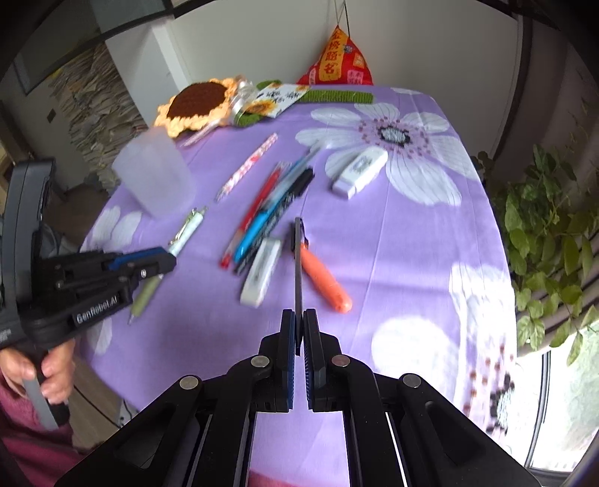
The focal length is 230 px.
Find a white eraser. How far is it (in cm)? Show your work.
Pixel: (265, 261)
Edge pixels: (248, 305), (273, 238)
Span in the image = √((273 - 248)² + (305 - 238)²) = 72 px
Real span ≈ 5.9 cm
Depth = focal length · real span / span in the image = 230 · 5.9 / 72 = 18.8 cm
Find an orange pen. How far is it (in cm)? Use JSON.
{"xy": [323, 280], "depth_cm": 16.7}
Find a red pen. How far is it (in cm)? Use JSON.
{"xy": [281, 166], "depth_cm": 25.3}
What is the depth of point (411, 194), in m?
0.21
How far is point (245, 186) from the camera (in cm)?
24.9
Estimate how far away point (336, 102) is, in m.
0.33
